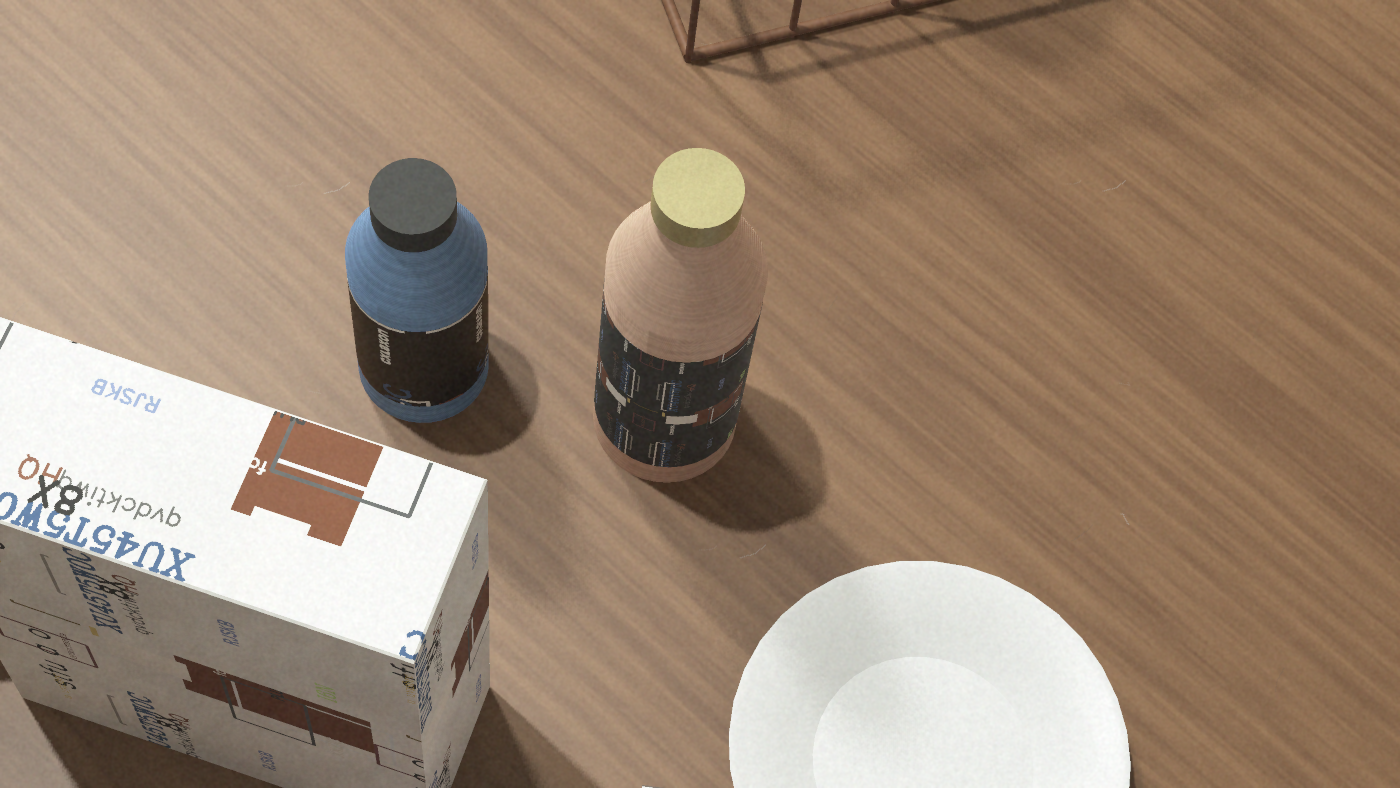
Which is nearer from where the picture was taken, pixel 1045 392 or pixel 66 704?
pixel 66 704

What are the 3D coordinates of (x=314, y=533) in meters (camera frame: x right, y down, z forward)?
(-0.112, 0.041, 0.700)

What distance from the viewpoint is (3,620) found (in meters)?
0.787

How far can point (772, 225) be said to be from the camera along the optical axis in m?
0.980

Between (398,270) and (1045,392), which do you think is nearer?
(398,270)

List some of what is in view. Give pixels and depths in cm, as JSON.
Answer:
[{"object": "bottle", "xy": [418, 294], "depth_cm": 84.2}]

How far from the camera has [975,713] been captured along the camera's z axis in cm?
89.4

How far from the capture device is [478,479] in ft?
2.332

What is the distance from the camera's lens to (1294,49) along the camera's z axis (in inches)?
40.79

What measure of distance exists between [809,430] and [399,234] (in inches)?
8.00

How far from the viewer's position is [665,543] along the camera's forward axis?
0.917 meters

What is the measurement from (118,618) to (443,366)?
188 mm

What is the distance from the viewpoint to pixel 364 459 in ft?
2.332

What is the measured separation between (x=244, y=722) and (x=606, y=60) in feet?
1.121

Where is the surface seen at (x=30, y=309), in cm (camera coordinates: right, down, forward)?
(-26.1, -3.3, 93.9)

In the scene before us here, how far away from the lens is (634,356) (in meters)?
0.840

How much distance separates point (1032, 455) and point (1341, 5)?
26.5 centimetres

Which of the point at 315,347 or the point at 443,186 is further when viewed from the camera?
the point at 315,347
